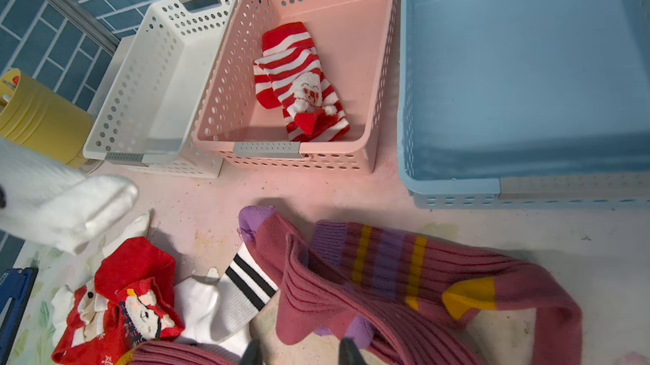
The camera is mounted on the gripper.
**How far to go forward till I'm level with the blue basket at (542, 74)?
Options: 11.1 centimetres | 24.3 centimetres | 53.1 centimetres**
24.3 centimetres

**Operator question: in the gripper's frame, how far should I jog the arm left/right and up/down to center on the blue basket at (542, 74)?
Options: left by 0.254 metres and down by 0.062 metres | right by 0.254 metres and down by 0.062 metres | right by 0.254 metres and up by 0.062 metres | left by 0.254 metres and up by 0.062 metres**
right by 0.254 metres and up by 0.062 metres

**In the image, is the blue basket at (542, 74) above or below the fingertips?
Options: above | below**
above

